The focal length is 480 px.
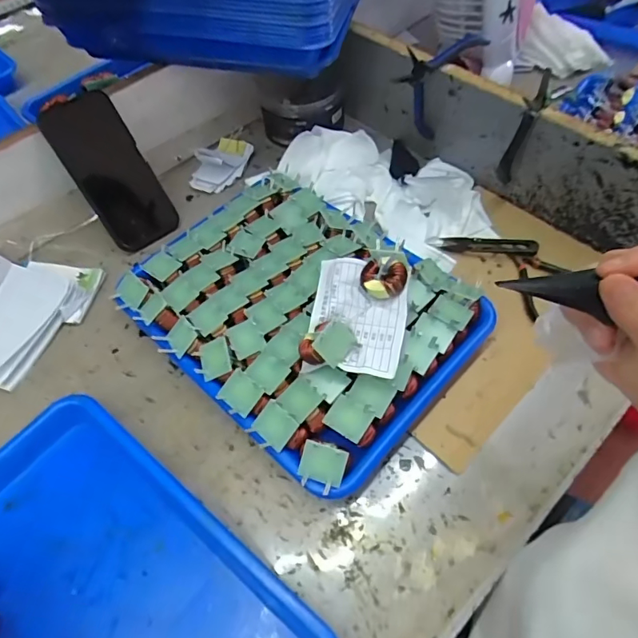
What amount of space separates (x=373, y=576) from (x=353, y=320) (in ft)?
0.692

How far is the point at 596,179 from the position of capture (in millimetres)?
479

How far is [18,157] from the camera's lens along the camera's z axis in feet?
1.715

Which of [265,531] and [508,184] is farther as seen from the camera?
[508,184]

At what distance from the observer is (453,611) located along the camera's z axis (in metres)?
0.362

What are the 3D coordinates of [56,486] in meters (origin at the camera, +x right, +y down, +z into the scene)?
(-0.227, 0.145, 0.415)

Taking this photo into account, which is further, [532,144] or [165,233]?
[165,233]

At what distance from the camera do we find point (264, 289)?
0.487m

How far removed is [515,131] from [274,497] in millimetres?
438

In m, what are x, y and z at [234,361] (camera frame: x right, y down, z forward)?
(-0.079, 0.040, 0.448)

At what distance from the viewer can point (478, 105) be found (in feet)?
1.708

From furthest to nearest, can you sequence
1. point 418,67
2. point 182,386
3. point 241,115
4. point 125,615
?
point 241,115 > point 418,67 > point 182,386 > point 125,615

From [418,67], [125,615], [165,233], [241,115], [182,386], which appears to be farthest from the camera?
[241,115]

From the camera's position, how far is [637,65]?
0.699 m

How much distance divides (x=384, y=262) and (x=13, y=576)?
1.318 ft

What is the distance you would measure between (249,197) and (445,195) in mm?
234

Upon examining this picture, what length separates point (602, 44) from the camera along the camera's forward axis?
2.339ft

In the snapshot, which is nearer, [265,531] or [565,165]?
[265,531]

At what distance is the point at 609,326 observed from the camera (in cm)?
25.0

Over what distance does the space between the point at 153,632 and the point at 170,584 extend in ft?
0.110

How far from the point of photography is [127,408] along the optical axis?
466 mm

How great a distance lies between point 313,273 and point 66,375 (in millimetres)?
273

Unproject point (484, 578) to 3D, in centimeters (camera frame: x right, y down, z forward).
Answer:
(12.8, 20.1, 37.2)
